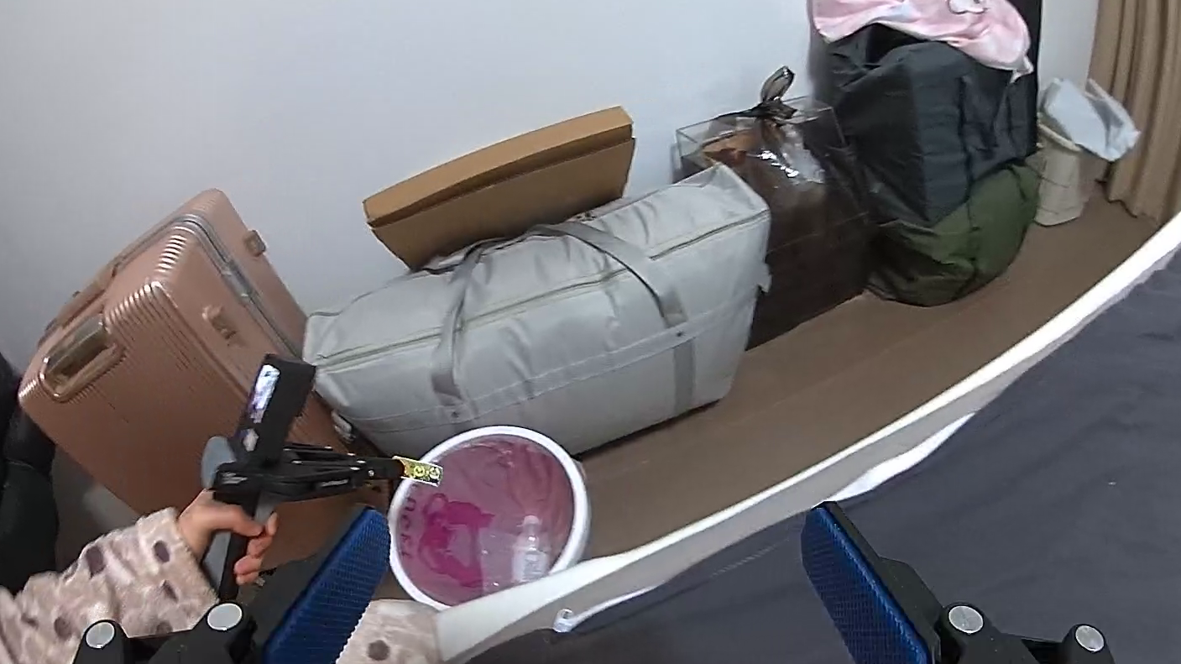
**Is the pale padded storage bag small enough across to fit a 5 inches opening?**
No

